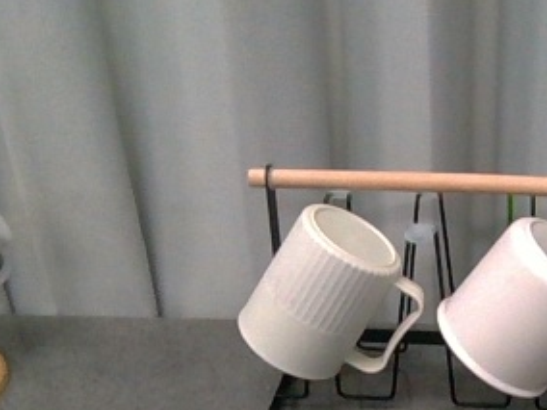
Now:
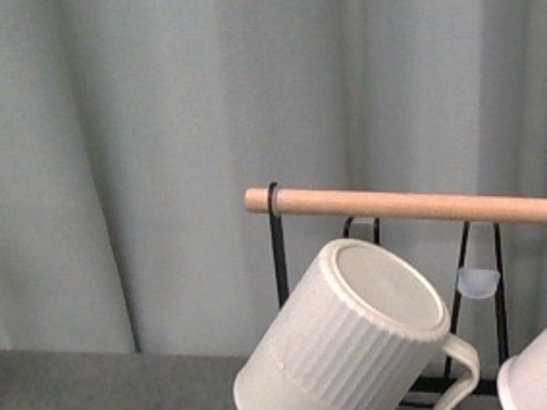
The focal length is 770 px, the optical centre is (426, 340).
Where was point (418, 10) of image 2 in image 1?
[383, 36]
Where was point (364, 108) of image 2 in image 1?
[343, 114]
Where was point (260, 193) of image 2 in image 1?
[259, 172]
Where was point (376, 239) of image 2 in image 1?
[348, 208]
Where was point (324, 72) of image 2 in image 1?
[311, 84]
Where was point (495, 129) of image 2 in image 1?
[446, 129]
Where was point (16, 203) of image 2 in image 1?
[66, 190]
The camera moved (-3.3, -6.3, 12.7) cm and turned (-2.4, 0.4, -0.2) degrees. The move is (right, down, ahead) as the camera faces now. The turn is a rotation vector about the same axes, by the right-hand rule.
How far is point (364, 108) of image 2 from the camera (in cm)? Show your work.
Same point in image 1: (343, 114)
Lens distortion: small
Corrected for the turn = (343, 114) rotated by (2.4, -0.4, 0.2) degrees = (337, 78)
Parallax in y = 78 − 108 = -30 px
Pixels from centre = 78 − 340 = -262 px
Depth = (focal length × move down − pixels from centre × move ahead) / parallax = (770 × (-6.3) − (-262) × 12.7) / (-30) = (-4851 − (-3327.4)) / (-30) = -1523.6 / (-30) = 50.8 cm
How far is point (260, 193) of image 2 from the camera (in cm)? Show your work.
Same point in image 1: (259, 172)
Lens distortion: small
Corrected for the turn = (259, 172) rotated by (2.4, -0.4, 0.2) degrees = (252, 137)
Parallax in y = 137 − 193 = -56 px
Pixels from centre = 137 − 340 = -203 px
Depth = (focal length × move down − pixels from centre × move ahead) / parallax = (770 × (-6.3) − (-203) × 12.7) / (-56) = (-4851 − (-2578.1)) / (-56) = -2272.9 / (-56) = 40.6 cm
